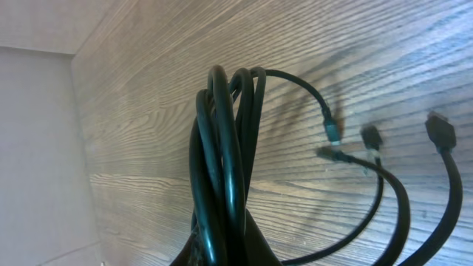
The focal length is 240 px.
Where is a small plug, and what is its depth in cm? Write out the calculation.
Pixel: (440, 130)
Opposite edges: (430, 114), (452, 149)
Span in the image = √((452 − 430)² + (149 − 114)²) = 41 px
Real span ≈ 2.8 cm
Depth = focal length × real span ÷ span in the image = 240 × 2.8 ÷ 41 = 16.4 cm
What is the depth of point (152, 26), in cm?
41.5
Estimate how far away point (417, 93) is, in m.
0.18
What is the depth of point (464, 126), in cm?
16.2
